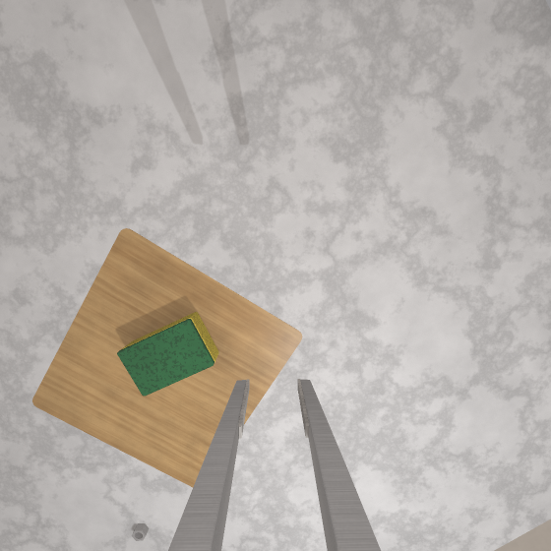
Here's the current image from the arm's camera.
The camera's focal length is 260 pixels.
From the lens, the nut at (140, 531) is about 39.6 cm away.
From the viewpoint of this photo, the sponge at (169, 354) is 32.2 cm away.
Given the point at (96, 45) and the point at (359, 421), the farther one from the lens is the point at (359, 421).
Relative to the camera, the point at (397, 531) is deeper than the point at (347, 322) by 5.7 cm.
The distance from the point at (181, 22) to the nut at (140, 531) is 69.9 cm.
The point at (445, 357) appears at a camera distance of 36.1 cm.
